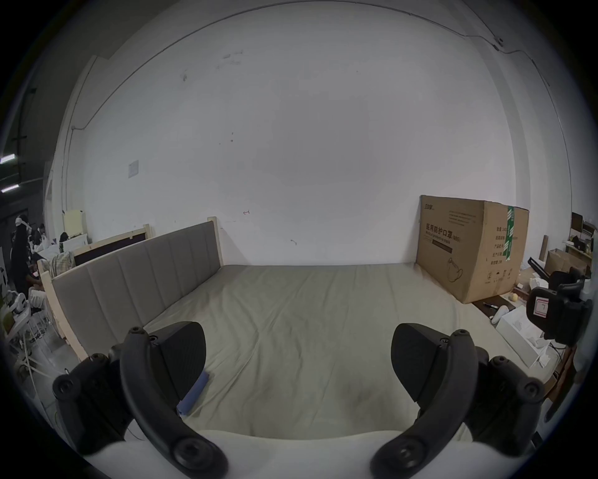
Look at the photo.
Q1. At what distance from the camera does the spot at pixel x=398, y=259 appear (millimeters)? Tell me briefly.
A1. Measured from the camera, the spot at pixel x=398, y=259 is 1175 mm away.

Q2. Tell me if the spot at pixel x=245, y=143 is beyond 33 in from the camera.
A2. Yes

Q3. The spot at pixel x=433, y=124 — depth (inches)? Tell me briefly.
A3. The distance between the lens and the spot at pixel x=433, y=124 is 34.7 in.

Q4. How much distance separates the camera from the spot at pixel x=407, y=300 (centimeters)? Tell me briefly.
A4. The distance between the lens and the spot at pixel x=407, y=300 is 70.1 cm.

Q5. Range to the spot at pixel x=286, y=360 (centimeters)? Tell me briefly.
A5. The spot at pixel x=286, y=360 lies at roughly 46.1 cm from the camera.

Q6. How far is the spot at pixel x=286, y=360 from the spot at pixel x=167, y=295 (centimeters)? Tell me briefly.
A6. Going straight from the spot at pixel x=286, y=360 to the spot at pixel x=167, y=295 covers 68.4 cm.

